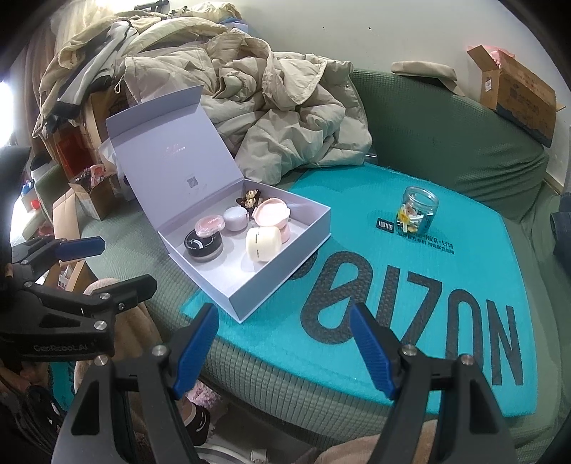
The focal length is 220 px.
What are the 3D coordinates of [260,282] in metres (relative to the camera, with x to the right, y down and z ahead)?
(-0.029, 0.045, 0.275)

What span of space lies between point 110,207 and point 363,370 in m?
0.737

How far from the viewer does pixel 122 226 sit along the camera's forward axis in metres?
0.465

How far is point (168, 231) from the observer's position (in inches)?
14.52

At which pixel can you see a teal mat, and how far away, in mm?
[446,286], 300 mm

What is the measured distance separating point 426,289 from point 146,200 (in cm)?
50.7

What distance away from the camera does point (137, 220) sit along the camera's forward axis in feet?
1.551

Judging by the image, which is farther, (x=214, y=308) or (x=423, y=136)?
(x=423, y=136)

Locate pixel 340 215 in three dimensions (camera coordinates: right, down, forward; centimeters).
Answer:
(11.8, -6.5, 44.1)

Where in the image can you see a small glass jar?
[419, 209]

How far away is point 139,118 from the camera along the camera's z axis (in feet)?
1.014

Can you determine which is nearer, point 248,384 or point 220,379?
point 248,384

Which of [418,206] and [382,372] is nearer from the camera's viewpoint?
[382,372]

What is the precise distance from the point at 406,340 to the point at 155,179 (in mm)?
487

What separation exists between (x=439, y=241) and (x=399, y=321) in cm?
22.7

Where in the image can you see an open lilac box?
(286, 257)

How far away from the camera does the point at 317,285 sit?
0.322 meters

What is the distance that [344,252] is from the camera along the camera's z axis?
1.204ft

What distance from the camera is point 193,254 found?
1.130 feet

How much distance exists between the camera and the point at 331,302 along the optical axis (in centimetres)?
30.1
